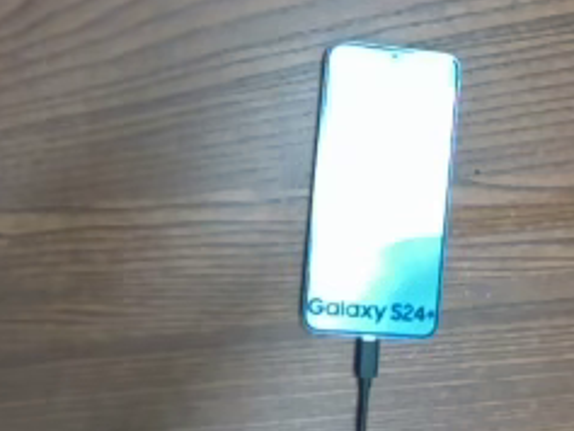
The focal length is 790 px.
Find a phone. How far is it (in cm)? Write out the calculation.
Pixel: (391, 85)
Edges: (368, 334), (393, 50)
Apparent size = sqrt((393 - 368)^2 + (334 - 50)^2) = 285 px
Real size ≈ 15.7 cm
Distance = focal length * real size / apparent size = 790 * 15.7 / 285 = 43.5 cm
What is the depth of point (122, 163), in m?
0.42
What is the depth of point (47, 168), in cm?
40.9
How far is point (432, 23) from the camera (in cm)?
44.9
